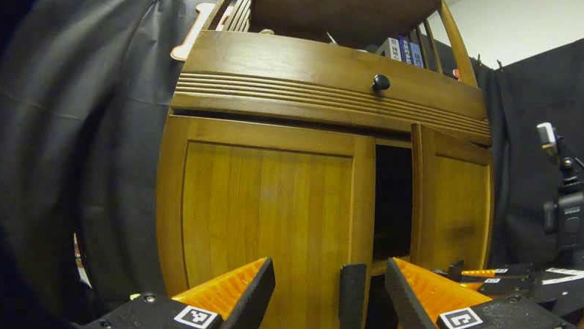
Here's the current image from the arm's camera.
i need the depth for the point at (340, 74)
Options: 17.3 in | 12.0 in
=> 12.0 in
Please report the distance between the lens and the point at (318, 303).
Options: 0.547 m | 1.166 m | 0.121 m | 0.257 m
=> 0.257 m
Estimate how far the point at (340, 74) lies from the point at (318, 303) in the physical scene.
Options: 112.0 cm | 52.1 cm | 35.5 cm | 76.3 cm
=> 35.5 cm
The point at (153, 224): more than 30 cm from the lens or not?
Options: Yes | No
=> Yes
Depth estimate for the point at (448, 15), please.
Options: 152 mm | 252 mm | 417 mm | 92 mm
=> 417 mm
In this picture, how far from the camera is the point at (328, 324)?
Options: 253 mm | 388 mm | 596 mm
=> 253 mm
